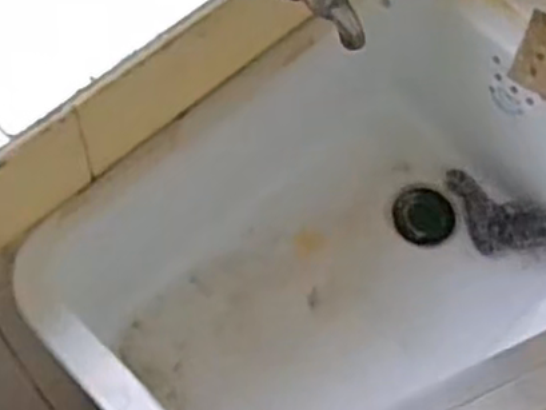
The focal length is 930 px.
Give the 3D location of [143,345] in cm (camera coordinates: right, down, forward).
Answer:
(-13.0, 14.0, 94.8)

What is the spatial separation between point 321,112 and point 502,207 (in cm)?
22.0

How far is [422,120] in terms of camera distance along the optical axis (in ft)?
3.38

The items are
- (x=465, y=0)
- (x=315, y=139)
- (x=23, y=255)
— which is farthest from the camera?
(x=315, y=139)

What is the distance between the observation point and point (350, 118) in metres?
1.03

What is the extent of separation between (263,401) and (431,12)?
42.7 centimetres

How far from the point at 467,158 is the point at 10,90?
0.51 meters

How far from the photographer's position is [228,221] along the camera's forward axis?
1.00 metres

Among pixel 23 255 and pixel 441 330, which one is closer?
pixel 23 255

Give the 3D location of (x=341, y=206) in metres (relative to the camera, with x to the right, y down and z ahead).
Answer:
(0.077, 0.001, 1.048)

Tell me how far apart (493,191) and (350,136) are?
0.17 meters

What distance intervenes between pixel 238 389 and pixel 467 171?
0.35 m

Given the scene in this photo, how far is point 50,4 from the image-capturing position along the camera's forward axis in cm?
102.1

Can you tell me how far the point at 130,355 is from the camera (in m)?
0.94

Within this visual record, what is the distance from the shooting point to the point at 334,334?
0.95m

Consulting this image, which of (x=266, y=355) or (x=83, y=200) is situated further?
(x=266, y=355)

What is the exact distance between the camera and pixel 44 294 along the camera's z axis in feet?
2.58

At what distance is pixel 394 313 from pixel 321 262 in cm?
9.9

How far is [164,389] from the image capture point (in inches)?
36.10

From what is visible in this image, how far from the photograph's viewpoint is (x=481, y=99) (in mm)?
992

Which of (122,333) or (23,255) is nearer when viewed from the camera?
(23,255)

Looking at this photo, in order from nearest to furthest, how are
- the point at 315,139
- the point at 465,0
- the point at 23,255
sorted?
the point at 23,255
the point at 465,0
the point at 315,139

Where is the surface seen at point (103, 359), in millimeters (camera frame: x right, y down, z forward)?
(-131, 119, 730)
